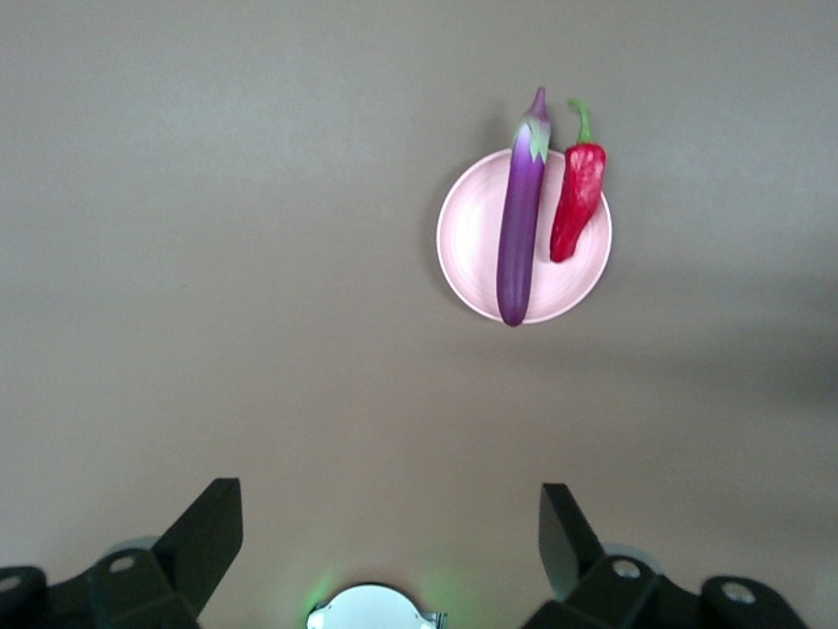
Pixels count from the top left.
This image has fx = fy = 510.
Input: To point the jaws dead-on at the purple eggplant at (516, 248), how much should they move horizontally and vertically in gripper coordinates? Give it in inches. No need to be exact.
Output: 4 right and 4 up
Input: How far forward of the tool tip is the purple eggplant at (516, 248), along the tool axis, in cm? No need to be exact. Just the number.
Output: 40
